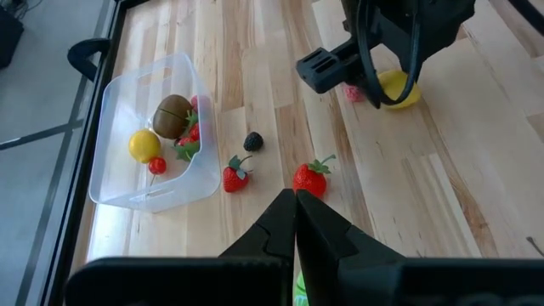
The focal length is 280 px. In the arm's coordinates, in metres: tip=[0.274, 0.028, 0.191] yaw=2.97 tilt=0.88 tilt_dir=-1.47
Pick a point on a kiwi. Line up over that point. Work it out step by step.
Kiwi: at (171, 122)
Where the gripper would land: (346, 262)
Gap right in the picture ≈ -0.215 m
Gap up in the picture ≈ 0.189 m
Picture right, in the arm's axes = (cos(yaw), sin(yaw)) = (cos(2.97), sin(2.97)) = (-0.985, 0.171)
Picture up, in the arm's axes = (-sin(yaw), cos(yaw)) = (-0.171, -0.985)
Move = gap right × picture right + gap up × picture up = -0.215 × (-0.985, 0.171) + 0.189 × (-0.171, -0.985) = (0.179, -0.223) m
Goal = tip + move = (0.274, 0.028) + (0.179, -0.223) = (0.453, -0.195) m
Length of the move = √(0.179² + (-0.223)²) = 0.286 m
Lined up before moving (within 0.02 m)? 0.286 ≥ 0.02, so no
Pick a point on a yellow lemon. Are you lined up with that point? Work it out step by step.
Yellow lemon: at (393, 77)
Where the gripper would land: (346, 262)
Gap right in the picture ≈ 0.083 m
Gap up in the picture ≈ 0.204 m
Picture right, in the arm's axes = (cos(yaw), sin(yaw)) = (cos(2.97), sin(2.97)) = (-0.985, 0.171)
Picture up, in the arm's axes = (-sin(yaw), cos(yaw)) = (-0.171, -0.985)
Move = gap right × picture right + gap up × picture up = 0.083 × (-0.985, 0.171) + 0.204 × (-0.171, -0.985) = (-0.117, -0.187) m
Goal = tip + move = (0.274, 0.028) + (-0.117, -0.187) = (0.157, -0.159) m
Length of the move = √((-0.117)² + (-0.187)²) = 0.221 m
Lined up (within 0.02 m)? 0.221 ≥ 0.02, so no
